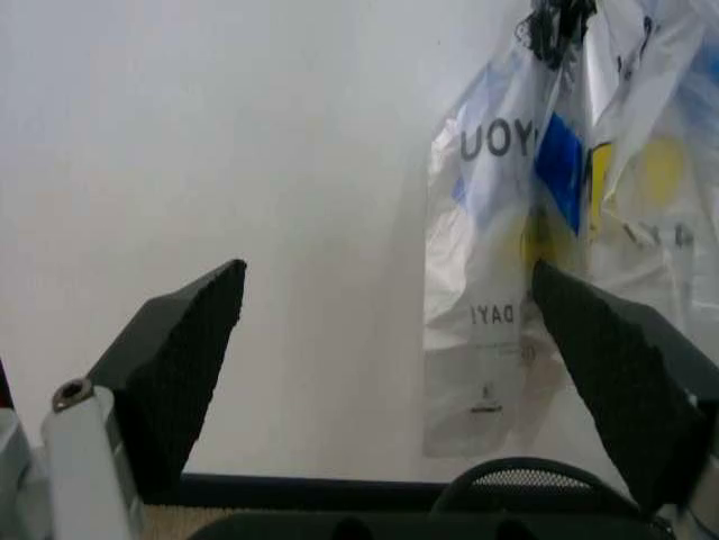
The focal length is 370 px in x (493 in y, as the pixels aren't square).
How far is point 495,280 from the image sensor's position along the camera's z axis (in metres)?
0.450

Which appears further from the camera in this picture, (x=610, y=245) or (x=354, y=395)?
(x=354, y=395)

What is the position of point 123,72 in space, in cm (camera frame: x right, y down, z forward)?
(-30.0, -19.2, 45.8)

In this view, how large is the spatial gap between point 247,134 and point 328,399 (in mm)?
314

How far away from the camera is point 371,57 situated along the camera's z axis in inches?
17.69

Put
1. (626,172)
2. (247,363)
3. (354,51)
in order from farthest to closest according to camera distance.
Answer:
(247,363)
(354,51)
(626,172)

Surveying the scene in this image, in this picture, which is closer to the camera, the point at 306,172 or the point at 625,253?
the point at 625,253

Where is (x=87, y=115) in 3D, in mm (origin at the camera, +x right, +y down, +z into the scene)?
(-357, -156, 471)

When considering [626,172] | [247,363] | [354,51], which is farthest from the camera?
[247,363]

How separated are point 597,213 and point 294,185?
0.359 metres

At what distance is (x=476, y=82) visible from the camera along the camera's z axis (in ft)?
1.376

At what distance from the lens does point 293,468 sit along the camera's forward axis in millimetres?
600

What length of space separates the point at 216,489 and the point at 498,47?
0.652 meters

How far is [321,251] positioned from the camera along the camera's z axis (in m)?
0.509

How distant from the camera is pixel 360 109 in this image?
46.4 cm

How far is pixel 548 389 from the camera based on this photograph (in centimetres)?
54.0

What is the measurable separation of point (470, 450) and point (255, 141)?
47.5 cm

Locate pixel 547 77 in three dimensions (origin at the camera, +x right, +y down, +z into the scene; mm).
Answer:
(218, -170, 418)

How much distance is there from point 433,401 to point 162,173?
422 mm

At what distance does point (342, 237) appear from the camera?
50.4 centimetres

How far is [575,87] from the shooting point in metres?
0.412

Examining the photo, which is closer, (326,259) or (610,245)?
(610,245)

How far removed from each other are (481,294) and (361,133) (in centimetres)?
21.4
